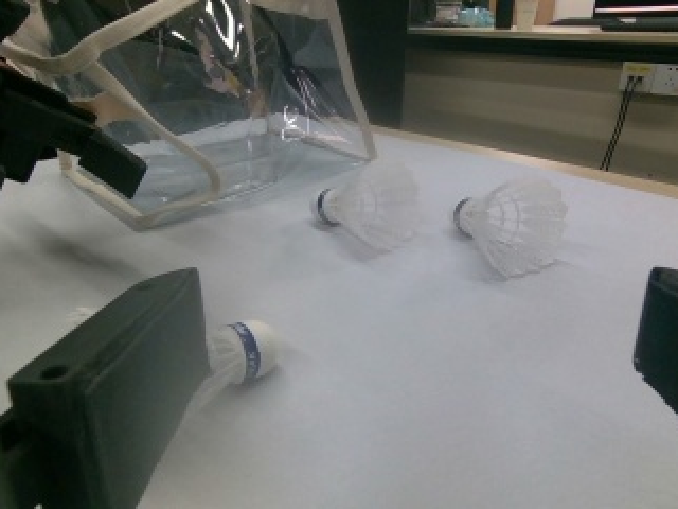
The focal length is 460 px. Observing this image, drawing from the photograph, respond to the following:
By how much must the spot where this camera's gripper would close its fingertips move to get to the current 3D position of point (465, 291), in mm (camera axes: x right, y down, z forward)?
(55, 13, 152)

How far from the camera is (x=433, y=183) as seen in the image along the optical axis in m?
0.424

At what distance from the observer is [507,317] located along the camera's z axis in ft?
0.785

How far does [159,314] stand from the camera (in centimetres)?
7.3

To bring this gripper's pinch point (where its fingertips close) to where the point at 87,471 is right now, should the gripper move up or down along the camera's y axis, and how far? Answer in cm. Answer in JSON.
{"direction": "down", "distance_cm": 1.7}

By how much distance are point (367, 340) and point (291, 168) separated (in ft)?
0.928

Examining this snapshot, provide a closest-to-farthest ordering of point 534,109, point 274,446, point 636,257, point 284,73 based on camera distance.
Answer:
1. point 274,446
2. point 636,257
3. point 284,73
4. point 534,109

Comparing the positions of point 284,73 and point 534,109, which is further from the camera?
point 534,109

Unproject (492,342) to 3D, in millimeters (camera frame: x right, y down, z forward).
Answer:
(77, 44, 223)

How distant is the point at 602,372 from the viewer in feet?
0.653

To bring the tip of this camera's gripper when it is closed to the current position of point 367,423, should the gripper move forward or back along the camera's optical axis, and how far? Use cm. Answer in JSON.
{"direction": "forward", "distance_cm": 7.5}

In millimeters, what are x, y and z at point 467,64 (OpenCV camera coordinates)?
(469, -692, 1638)

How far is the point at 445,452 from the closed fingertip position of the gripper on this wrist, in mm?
92

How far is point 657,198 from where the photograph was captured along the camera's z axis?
1.214 feet

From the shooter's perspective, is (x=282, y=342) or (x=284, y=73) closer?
(x=282, y=342)

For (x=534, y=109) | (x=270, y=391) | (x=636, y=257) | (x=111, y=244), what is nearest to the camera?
(x=270, y=391)

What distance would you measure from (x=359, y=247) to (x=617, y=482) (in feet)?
0.677

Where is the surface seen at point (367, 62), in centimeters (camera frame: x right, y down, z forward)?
(8.3, -53.7, 128.2)

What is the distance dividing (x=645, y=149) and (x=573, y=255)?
1.340 meters

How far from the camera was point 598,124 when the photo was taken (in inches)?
54.76

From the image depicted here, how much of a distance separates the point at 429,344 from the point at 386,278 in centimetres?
6.6

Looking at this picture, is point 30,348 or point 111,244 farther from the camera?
point 111,244

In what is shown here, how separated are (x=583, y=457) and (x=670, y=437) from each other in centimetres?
3.8

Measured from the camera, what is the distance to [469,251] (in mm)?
305

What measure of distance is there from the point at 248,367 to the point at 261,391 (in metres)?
0.014

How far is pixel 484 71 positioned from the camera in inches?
62.91

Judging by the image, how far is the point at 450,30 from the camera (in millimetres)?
1628
